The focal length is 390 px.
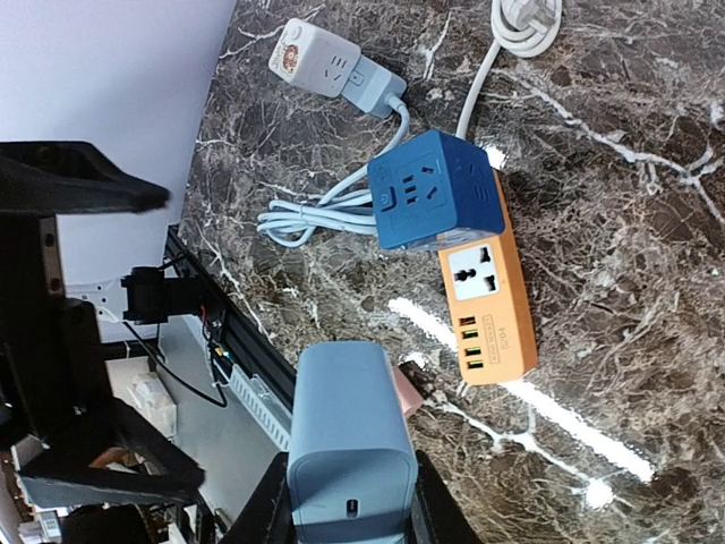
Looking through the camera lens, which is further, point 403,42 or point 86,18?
point 86,18

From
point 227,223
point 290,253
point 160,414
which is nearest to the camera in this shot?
point 290,253

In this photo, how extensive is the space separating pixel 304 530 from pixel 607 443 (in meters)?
0.239

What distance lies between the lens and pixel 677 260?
0.600 ft

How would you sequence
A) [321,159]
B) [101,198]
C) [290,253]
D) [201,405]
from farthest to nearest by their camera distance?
1. [201,405]
2. [290,253]
3. [321,159]
4. [101,198]

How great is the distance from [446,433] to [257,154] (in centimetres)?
40.9

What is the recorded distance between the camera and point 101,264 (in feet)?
2.286

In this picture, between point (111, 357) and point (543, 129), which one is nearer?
point (543, 129)

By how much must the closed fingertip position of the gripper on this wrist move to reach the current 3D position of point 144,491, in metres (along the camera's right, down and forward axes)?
(-0.071, 0.022, 0.012)

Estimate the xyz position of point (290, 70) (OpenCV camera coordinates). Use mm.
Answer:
(-54, -177, 306)

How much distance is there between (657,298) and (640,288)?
1.4cm

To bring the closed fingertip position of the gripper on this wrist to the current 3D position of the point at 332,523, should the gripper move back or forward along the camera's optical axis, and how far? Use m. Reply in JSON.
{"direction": "back", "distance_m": 0.017}

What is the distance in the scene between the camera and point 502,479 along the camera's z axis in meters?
0.269

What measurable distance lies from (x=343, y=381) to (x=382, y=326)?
26.6 cm

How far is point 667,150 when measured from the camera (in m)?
0.182

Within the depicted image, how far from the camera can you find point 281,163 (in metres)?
0.461

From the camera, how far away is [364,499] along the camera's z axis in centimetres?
7.5

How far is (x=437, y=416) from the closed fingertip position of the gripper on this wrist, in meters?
0.243

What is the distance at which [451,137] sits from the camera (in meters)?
0.210

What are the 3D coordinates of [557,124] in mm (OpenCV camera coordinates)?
(146, -105, 235)

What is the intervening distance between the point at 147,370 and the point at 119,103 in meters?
0.614

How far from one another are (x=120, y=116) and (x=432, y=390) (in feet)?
2.214

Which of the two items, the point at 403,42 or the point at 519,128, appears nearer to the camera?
the point at 519,128

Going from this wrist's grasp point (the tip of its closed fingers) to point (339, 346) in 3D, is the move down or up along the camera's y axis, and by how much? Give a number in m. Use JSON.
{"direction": "up", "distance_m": 0.031}

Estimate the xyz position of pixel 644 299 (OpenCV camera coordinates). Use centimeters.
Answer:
(18.7, 1.7, 20.0)

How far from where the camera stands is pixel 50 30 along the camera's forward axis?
41.9 cm

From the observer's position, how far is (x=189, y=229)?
2.197ft
